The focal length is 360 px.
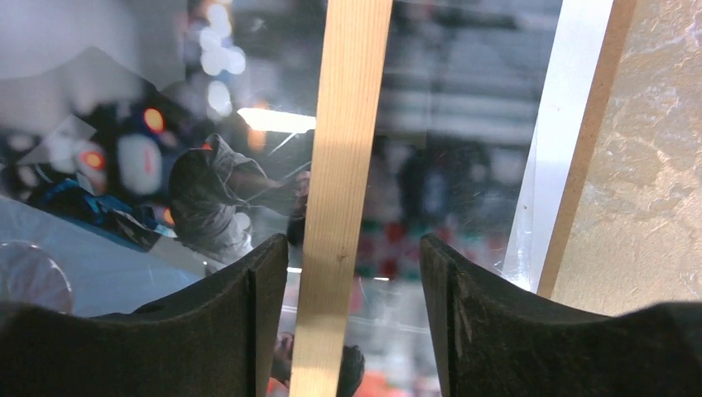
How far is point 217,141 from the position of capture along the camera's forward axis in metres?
0.148

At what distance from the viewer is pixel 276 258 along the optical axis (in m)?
0.127

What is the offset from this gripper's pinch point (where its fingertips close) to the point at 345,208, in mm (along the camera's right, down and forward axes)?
(-3, -14, -21)

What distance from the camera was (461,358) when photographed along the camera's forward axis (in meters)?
0.094

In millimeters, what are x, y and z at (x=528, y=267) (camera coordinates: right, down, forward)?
(74, 27, 155)

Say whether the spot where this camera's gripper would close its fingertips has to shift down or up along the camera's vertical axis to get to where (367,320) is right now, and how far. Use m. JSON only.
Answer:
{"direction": "down", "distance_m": 0.038}

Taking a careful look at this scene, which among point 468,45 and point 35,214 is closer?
point 468,45

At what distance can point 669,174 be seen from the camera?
14.5 centimetres

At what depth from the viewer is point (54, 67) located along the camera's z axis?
14.3cm

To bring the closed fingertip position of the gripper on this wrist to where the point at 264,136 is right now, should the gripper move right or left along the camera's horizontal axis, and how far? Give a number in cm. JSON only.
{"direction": "left", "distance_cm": 3.6}

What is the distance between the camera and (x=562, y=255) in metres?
0.155

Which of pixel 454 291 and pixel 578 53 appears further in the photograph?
pixel 578 53

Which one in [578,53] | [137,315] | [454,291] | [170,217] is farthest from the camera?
[170,217]

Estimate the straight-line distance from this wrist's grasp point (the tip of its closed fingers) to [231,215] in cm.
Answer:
5.5

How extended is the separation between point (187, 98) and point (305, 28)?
0.181 feet

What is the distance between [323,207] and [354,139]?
0.026 metres

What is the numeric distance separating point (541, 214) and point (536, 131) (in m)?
0.035

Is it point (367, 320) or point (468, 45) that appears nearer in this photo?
point (468, 45)

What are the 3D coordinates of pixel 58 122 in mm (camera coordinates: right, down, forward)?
(-126, -35, 150)

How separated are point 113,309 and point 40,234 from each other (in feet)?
0.157

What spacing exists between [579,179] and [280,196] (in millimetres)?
124

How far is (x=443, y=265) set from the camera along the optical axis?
0.111m

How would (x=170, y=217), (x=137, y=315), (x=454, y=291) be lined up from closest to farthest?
(x=137, y=315), (x=454, y=291), (x=170, y=217)

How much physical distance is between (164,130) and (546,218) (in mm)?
163

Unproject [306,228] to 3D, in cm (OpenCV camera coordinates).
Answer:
(-1.8, 0.9, 13.0)

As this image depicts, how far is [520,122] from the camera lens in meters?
0.139

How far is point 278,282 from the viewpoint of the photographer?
0.132 meters
